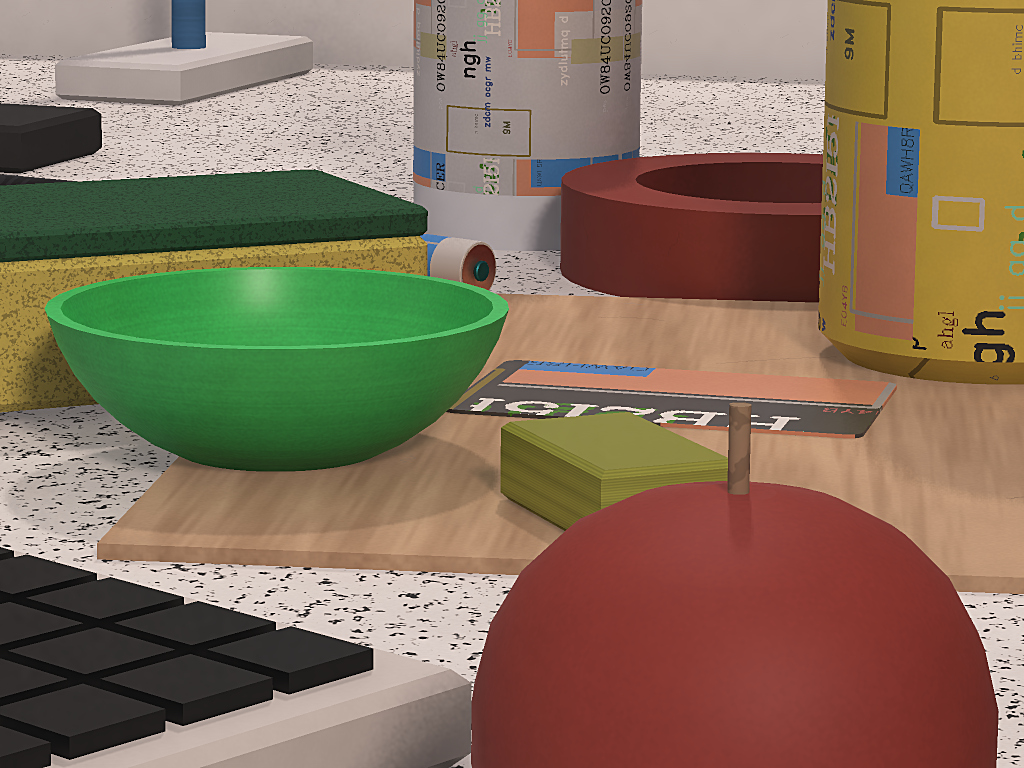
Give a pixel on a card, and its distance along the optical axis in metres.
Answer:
(678, 397), 0.672 metres

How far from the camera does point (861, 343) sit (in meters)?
0.699

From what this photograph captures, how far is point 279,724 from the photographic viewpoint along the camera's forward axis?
1.375 feet

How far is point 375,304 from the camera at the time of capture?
0.656 metres

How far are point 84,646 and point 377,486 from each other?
0.521 feet

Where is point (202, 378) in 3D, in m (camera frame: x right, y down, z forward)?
(-0.055, -0.001, 0.581)

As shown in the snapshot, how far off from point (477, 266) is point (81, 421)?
0.150m

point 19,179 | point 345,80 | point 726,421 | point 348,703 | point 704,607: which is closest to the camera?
point 704,607

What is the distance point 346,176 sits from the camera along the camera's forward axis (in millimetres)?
1016

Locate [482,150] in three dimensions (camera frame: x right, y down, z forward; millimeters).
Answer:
(-8, -63, 874)

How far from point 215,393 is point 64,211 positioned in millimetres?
108

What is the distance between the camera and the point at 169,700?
0.418m

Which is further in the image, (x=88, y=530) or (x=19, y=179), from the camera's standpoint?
(x=19, y=179)

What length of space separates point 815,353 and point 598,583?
375 millimetres

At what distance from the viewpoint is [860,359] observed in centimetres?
70.6

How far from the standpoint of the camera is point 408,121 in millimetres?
1155

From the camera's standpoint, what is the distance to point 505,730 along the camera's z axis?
358mm

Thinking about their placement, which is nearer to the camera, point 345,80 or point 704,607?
point 704,607
